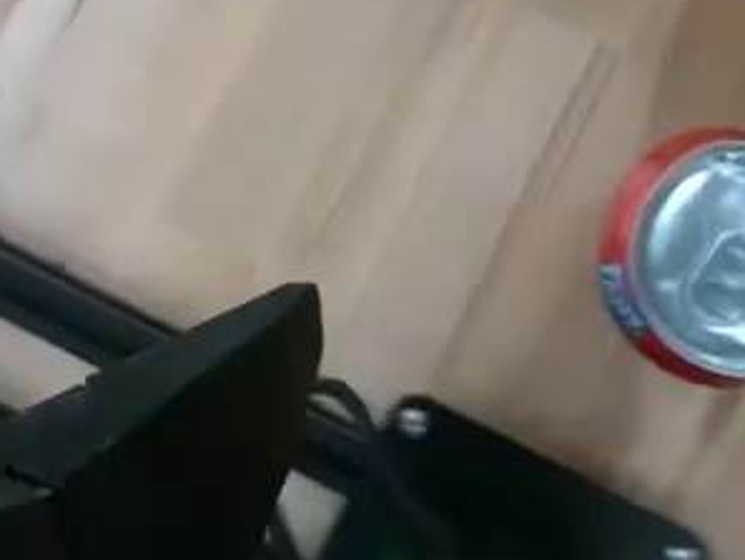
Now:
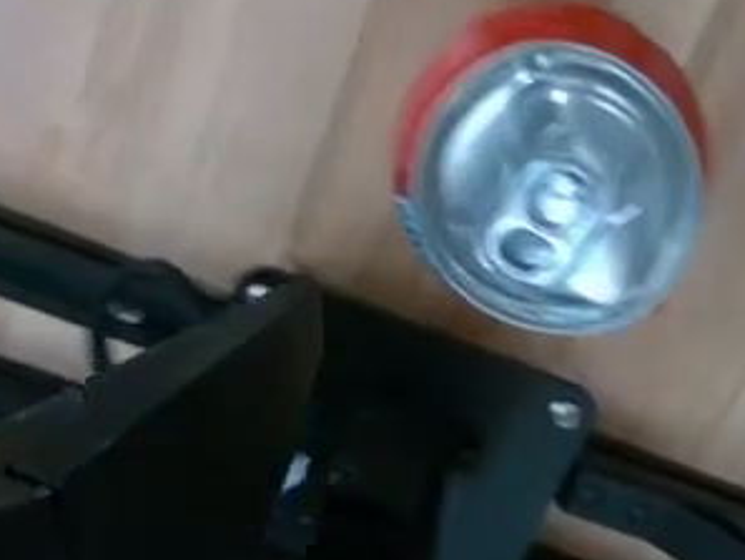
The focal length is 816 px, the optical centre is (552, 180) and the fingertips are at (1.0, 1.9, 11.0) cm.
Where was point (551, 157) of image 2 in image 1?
[735, 229]
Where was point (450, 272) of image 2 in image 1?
[651, 322]
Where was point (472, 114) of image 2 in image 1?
[678, 190]
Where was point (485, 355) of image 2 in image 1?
[607, 493]
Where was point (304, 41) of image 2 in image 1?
[472, 203]
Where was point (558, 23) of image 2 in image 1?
[735, 134]
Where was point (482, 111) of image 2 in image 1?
[686, 188]
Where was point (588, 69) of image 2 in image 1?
out of view
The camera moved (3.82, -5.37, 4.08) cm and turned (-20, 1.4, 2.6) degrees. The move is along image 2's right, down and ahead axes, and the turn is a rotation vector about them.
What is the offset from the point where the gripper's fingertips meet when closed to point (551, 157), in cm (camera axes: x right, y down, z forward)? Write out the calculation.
In image 1: (735, 229)
Lens distortion: small
Without the rotation = (735, 229) rotated by (20, -1.4, -2.6) degrees = (717, -71)
Shift in y = -71 - 157 = -228 px
Pixels from centre = -71 - 180 = -251 px
Depth = (focal length * move down - pixels from centre * move ahead) / shift = (816 * (-5.37) - (-251) * 4.08) / (-228) = (-4381.92 - (-1024.08)) / (-228) = -3357.84 / (-228) = 14.7 cm
Right of the camera = (x - centre x) * depth / focal length = (551 - 552) * 14.7 / 816 = 0.0 cm
Down from the camera = (y - centre y) * depth / focal length = (157 - 180) * 14.7 / 816 = -0.4 cm
From the fingertips = (right, down, depth) - fingertips = (0.0, -0.4, 14.7) - (1.0, 1.9, 11.0) = (-1.0, -2.3, 3.7) cm
Between the fingers? no
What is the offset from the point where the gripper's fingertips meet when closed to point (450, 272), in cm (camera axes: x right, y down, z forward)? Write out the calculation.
In image 1: (651, 322)
Lens distortion: small
Without the rotation = (651, 322) rotated by (20, -1.4, -2.6) degrees = (631, 30)
Shift in y = 30 - 272 = -242 px
Pixels from centre = 30 - 180 = -150 px
Depth = (focal length * move down - pixels from centre * move ahead) / shift = (816 * (-5.37) - (-150) * 4.08) / (-242) = (-4381.92 - (-612)) / (-242) = -3769.92 / (-242) = 15.6 cm
Right of the camera = (x - centre x) * depth / focal length = (450 - 552) * 15.6 / 816 = -1.9 cm
Down from the camera = (y - centre y) * depth / focal length = (272 - 180) * 15.6 / 816 = 1.8 cm
From the fingertips = (right, down, depth) - fingertips = (-1.9, 1.8, 15.6) - (1.0, 1.9, 11.0) = (-2.9, -0.1, 4.6) cm
Between the fingers? no
